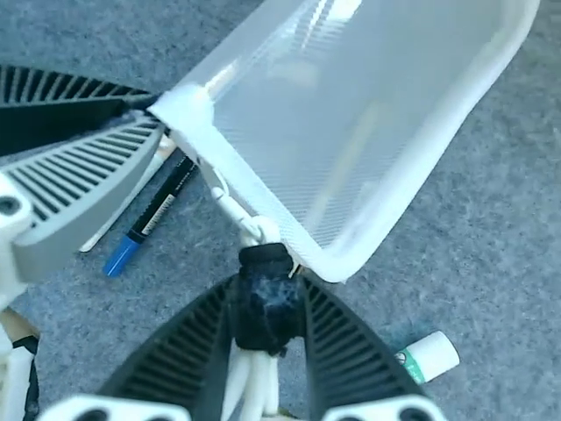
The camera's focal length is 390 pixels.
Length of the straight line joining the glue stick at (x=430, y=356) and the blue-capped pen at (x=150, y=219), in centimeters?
It comes to 17.5 cm.
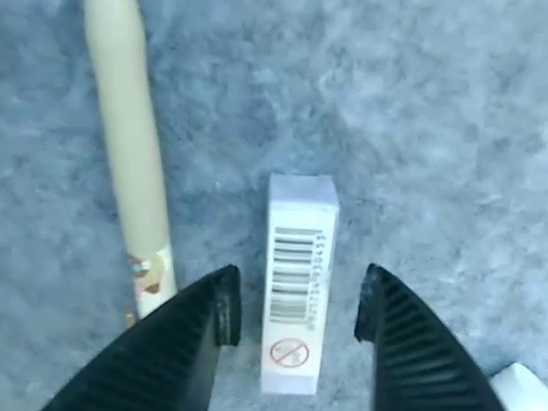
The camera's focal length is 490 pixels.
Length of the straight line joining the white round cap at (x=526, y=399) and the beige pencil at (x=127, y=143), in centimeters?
It comes to 13.0 cm.
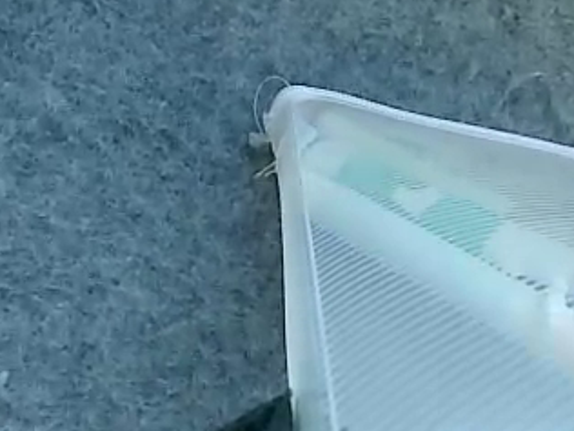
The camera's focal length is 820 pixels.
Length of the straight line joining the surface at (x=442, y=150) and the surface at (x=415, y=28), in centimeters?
It comes to 5.0 cm.
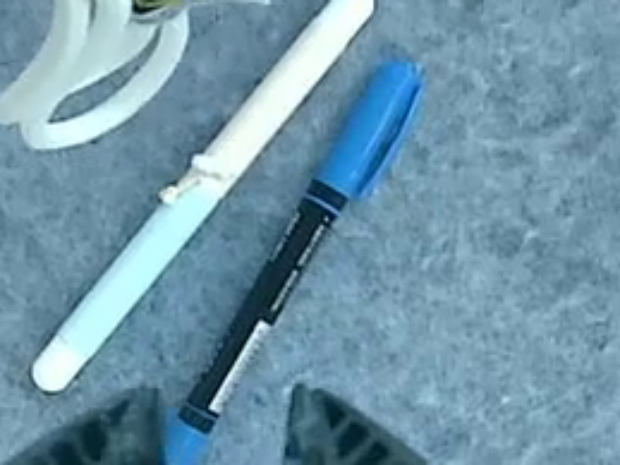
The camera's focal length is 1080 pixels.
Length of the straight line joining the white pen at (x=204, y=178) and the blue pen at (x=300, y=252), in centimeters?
It comes to 3.4 cm.
